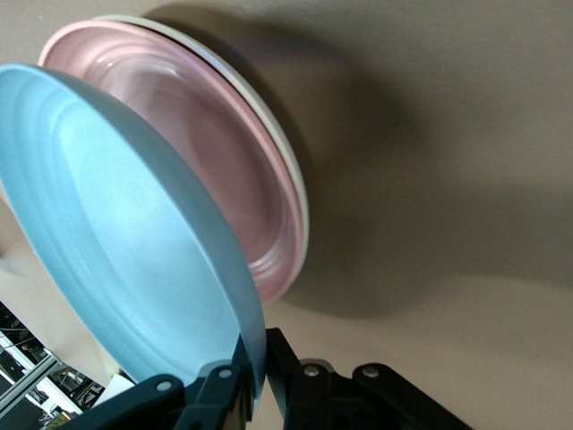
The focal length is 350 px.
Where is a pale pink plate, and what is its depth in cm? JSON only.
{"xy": [207, 152], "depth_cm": 20.4}
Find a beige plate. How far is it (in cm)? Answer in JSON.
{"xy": [269, 116], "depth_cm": 16.1}
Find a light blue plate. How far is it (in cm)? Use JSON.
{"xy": [116, 224], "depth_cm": 20.0}
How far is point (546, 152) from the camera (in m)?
0.142
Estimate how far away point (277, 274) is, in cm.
21.6
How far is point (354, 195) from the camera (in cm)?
19.6
